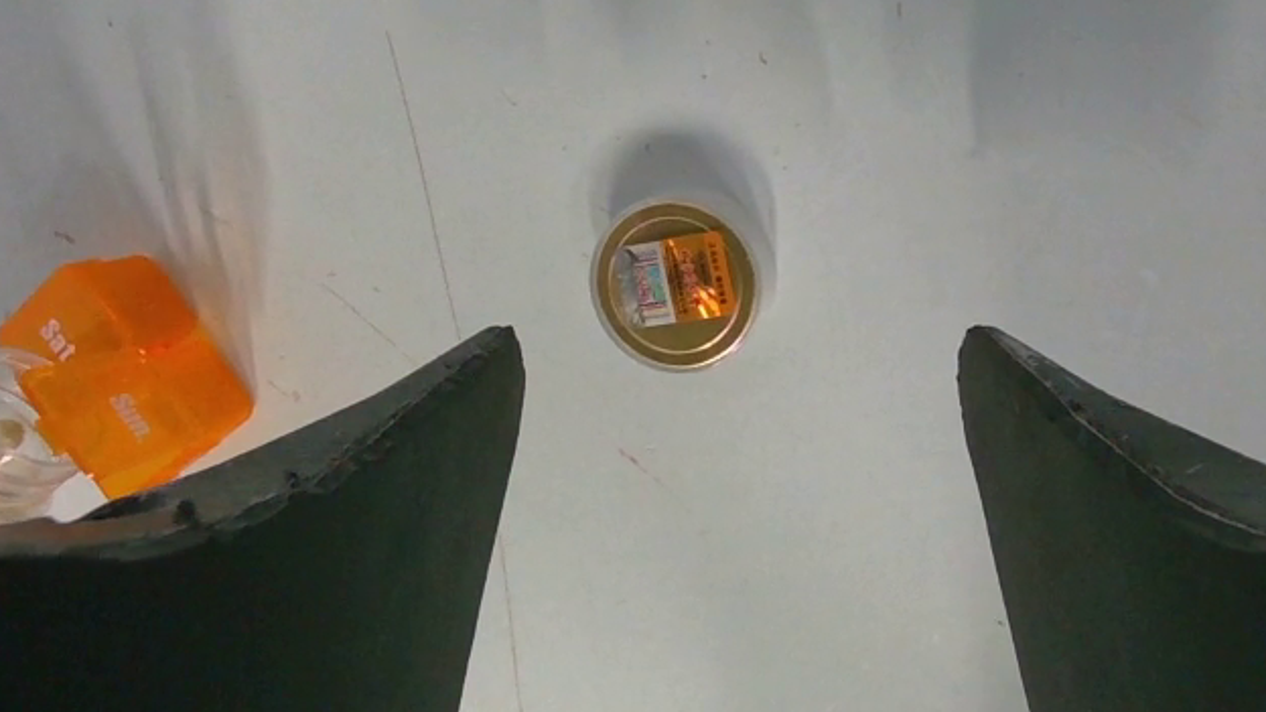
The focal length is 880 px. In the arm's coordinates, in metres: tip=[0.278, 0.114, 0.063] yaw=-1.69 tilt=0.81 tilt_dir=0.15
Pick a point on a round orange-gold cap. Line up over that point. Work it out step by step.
Round orange-gold cap: pixel (678, 280)
Going straight down, the gripper lands at: (800, 298)
Offset right in the image ≈ -0.023 m
Offset up in the image ≈ 0.005 m
Image right, in the arm's axes = (cos(yaw), sin(yaw)) = (cos(-1.69), sin(-1.69)) = (-0.119, -0.993)
Image up, in the arm's axes = (-sin(yaw), cos(yaw)) = (0.993, -0.119)
Move = offset right × image right + offset up × image up = -0.023 × (-0.119, -0.993) + 0.005 × (0.993, -0.119) = (0.008, 0.022) m
Goal = tip + move = (0.278, 0.114) + (0.008, 0.022) = (0.286, 0.136) m
Distance to move = √(0.008² + 0.022²) = 0.023 m
Lined up to begin with (within 0.02 m)? 0.023 ≥ 0.02, so no
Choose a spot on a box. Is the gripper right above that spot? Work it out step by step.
Box: pixel (126, 372)
Going straight down, the gripper lands at: (800, 298)
Offset right in the image ≈ -0.165 m
Offset up in the image ≈ -0.021 m
Image right, in the arm's axes = (cos(yaw), sin(yaw)) = (cos(-1.69), sin(-1.69)) = (-0.119, -0.993)
Image up, in the arm's axes = (-sin(yaw), cos(yaw)) = (0.993, -0.119)
Move = offset right × image right + offset up × image up = -0.165 × (-0.119, -0.993) + (-0.021) × (0.993, -0.119) = (-0.001, 0.166) m
Goal = tip + move = (0.278, 0.114) + (-0.001, 0.166) = (0.277, 0.280) m
Distance to move = √((-0.001)² + 0.166²) = 0.166 m
Lined up (within 0.02 m)? 0.166 ≥ 0.02, so no
